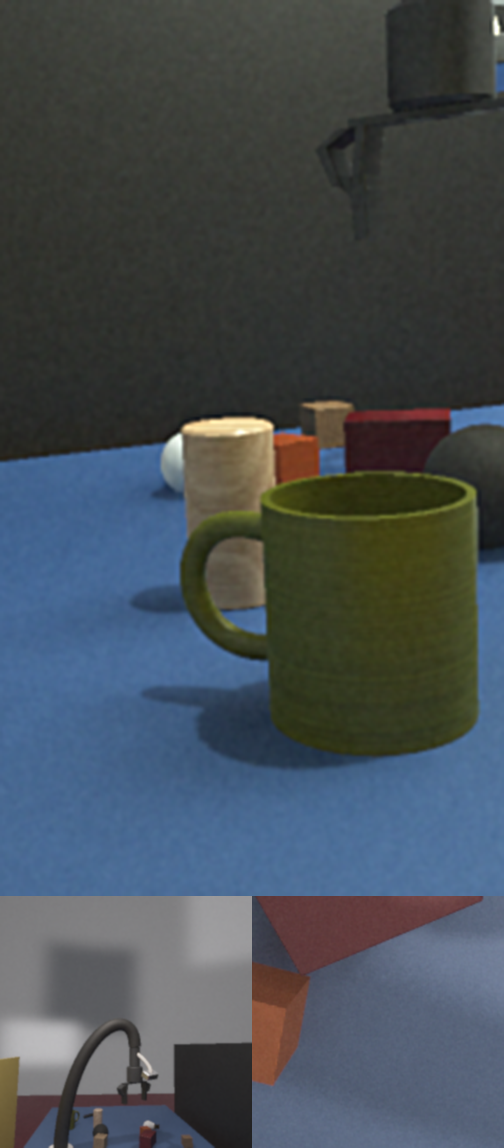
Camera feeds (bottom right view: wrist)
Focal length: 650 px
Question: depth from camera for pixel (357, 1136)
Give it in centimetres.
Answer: 33.2

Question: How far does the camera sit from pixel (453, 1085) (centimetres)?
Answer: 31.1

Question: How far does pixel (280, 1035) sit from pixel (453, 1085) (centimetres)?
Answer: 8.7

